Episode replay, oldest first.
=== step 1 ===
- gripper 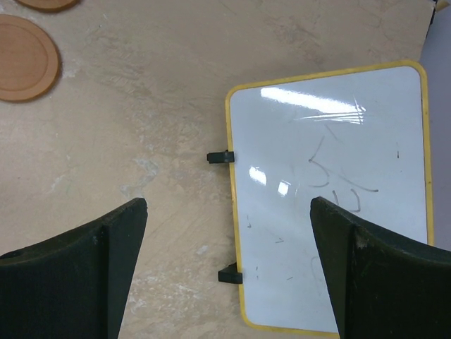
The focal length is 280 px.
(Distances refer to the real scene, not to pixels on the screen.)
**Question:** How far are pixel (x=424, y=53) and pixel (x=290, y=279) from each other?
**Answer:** 18.4 inches

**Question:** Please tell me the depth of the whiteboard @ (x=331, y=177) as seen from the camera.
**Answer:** 12.0 inches

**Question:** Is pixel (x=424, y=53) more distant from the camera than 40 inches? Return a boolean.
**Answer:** false

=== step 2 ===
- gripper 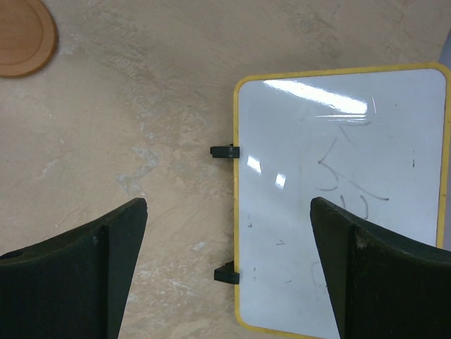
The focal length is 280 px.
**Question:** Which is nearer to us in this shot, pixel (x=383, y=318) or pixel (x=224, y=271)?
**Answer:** pixel (x=383, y=318)

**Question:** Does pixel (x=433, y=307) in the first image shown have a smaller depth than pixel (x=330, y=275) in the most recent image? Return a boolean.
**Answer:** true

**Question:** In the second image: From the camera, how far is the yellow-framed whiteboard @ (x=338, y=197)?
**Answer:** 11.5 inches

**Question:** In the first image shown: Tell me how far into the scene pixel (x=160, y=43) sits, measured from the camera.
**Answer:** 13.3 inches

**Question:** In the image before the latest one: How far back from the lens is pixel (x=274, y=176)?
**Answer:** 12.7 inches

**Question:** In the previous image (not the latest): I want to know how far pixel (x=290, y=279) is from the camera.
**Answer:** 12.9 inches

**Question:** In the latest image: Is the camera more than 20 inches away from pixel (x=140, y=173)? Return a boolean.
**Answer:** false

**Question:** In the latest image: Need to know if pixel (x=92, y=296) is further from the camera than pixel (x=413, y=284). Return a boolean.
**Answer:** true

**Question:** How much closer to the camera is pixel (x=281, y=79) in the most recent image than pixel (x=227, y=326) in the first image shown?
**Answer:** 2.8 inches

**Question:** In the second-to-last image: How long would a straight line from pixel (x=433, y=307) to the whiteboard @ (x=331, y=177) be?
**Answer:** 10.0 inches

